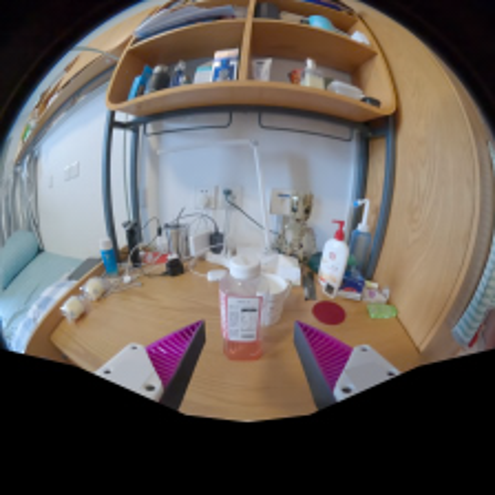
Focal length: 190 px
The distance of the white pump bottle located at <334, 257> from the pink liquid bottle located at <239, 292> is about 13 inches.
